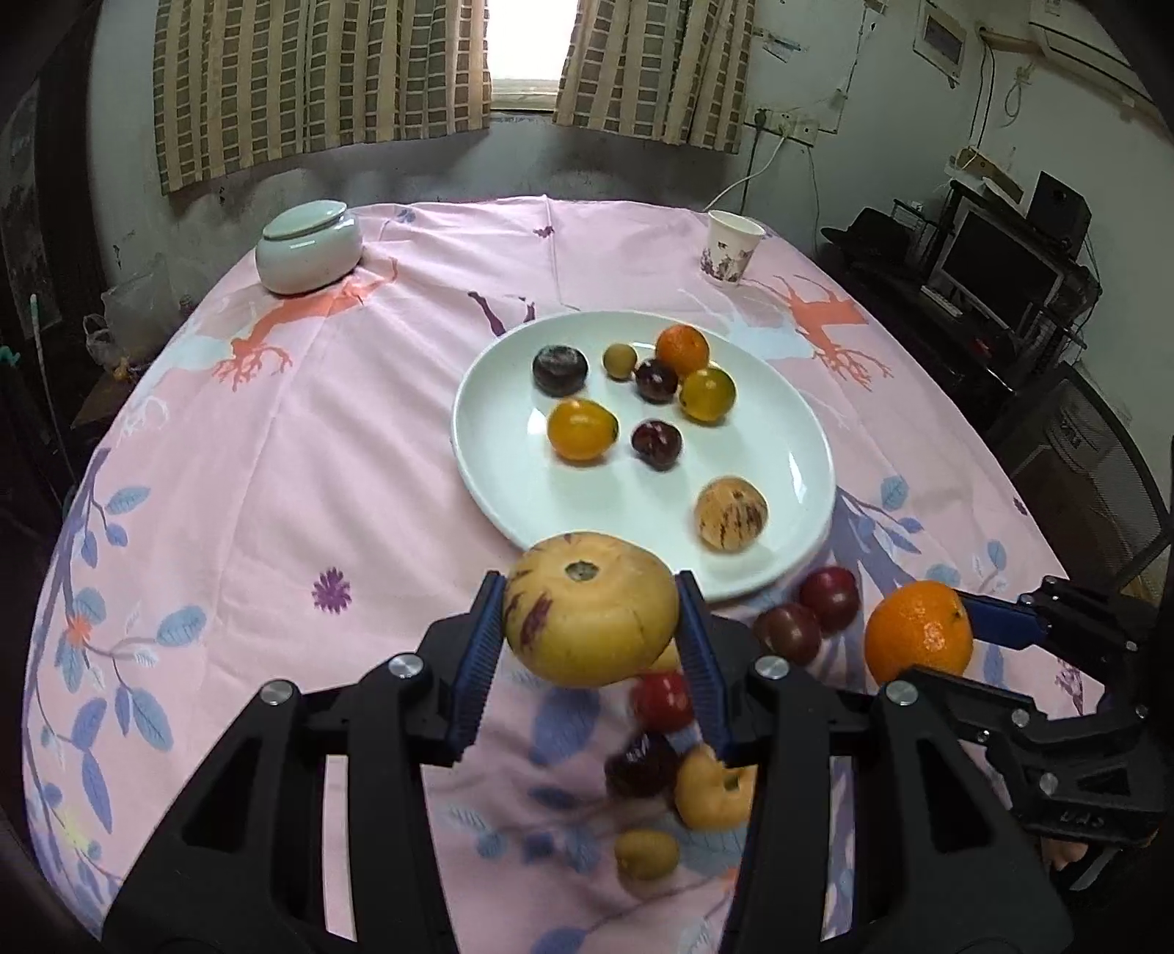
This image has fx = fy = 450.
Which is the more faraway one, the paper cup at (729, 246) or the striped melon at (729, 511)?
The paper cup.

checking depth order, the yellow pepino melon at (591, 609) or the lidded pale green ceramic jar at (307, 246) nearer the camera?
The yellow pepino melon.

Please determine how far apart the pink floral cloth at (256, 477) and the white plate at (499, 470) are. Round it. Spell it out.
Eighteen centimetres.

From this vantage point, how far off is the pink floral cloth at (256, 477)? Round it. Spell it out.
Twenty-five centimetres.

Confirm or deny: the yellow pepino melon at (591, 609) is wider than 2.5 centimetres. Reply YES or NO.
YES.

